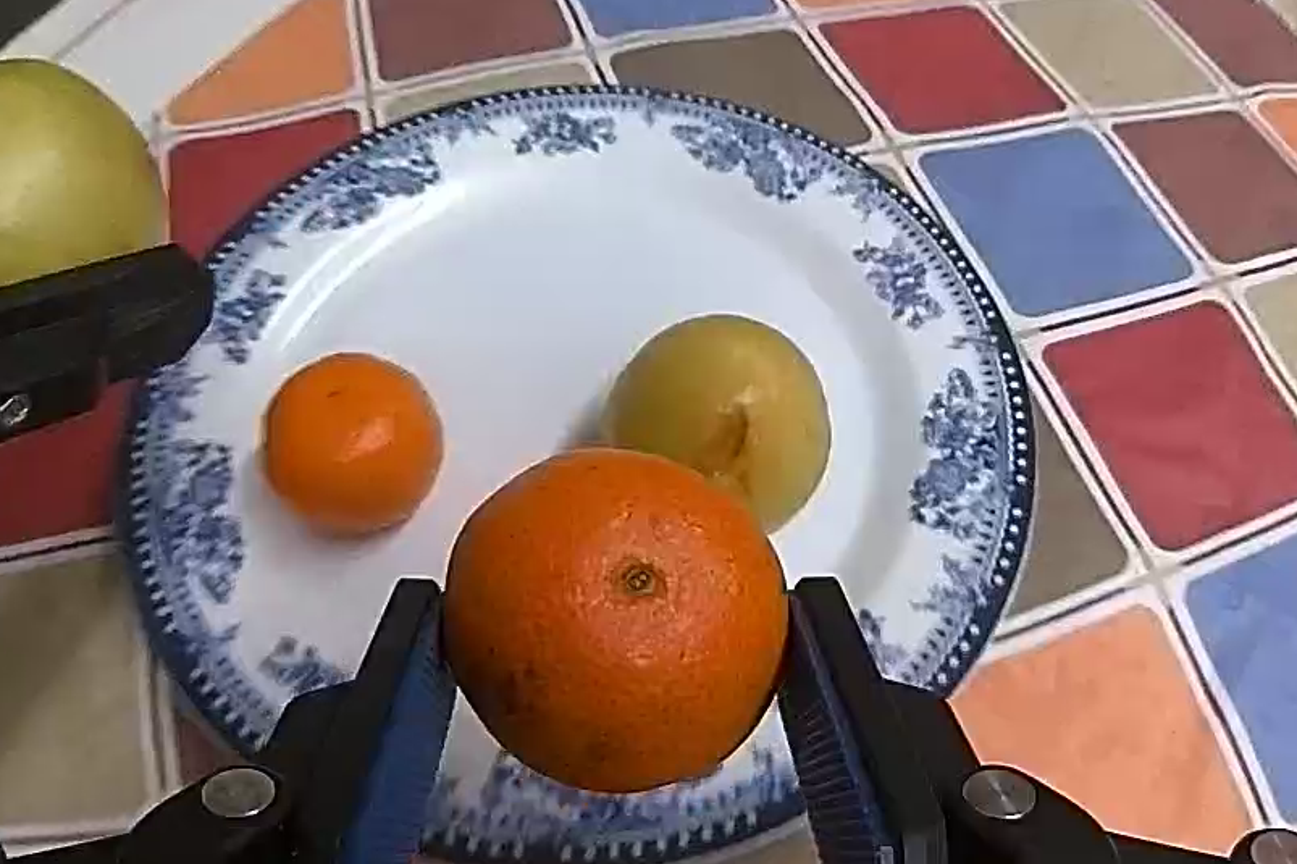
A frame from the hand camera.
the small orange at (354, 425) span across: 3.9 cm.
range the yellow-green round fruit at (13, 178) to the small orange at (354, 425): 9.7 cm.
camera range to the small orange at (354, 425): 20.3 cm.
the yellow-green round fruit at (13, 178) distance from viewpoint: 12.0 cm.
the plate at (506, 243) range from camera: 27.2 cm.
